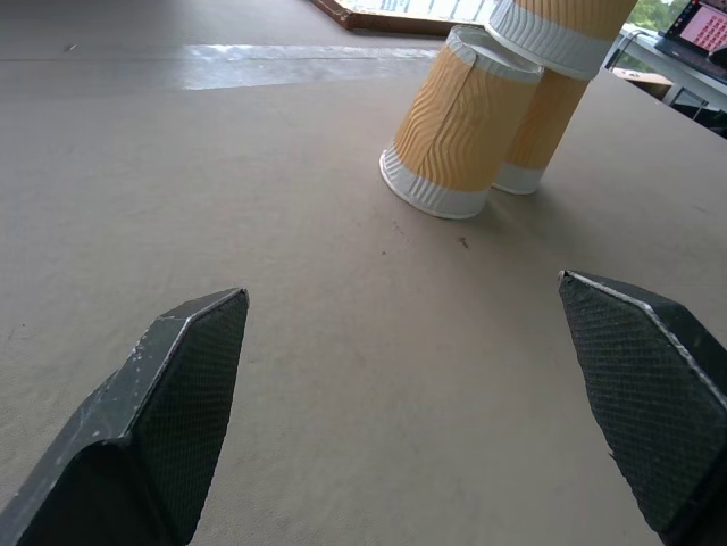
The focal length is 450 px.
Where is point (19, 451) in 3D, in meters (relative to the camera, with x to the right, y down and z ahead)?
(-0.090, 0.046, 0.115)

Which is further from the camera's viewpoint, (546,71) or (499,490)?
(546,71)

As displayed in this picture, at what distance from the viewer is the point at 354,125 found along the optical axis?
306 millimetres

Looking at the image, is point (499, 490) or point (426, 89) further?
point (426, 89)

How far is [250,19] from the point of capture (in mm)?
390

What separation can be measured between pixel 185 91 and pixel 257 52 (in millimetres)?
98

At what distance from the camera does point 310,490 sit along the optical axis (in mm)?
130

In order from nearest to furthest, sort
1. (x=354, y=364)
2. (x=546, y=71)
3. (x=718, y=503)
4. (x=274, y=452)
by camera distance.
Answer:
(x=718, y=503), (x=274, y=452), (x=354, y=364), (x=546, y=71)

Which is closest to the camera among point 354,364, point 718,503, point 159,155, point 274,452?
point 718,503

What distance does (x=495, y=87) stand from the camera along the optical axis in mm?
221

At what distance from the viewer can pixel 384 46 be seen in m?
0.449

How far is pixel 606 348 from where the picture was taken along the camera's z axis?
0.081 metres

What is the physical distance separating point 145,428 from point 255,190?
0.580ft

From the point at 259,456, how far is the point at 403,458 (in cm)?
4.7

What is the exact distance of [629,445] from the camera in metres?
0.074

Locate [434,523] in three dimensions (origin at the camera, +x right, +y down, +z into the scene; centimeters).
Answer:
(2.1, 7.6, 13.4)

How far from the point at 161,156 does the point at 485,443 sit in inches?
7.67

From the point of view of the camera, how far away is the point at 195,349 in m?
0.073

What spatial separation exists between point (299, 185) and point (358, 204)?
0.108ft

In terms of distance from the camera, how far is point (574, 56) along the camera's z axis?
23.7cm

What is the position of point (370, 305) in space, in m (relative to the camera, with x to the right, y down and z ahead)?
(0.003, 0.013, 0.191)

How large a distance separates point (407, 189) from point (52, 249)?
0.569 feet

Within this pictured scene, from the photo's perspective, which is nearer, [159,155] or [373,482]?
[373,482]
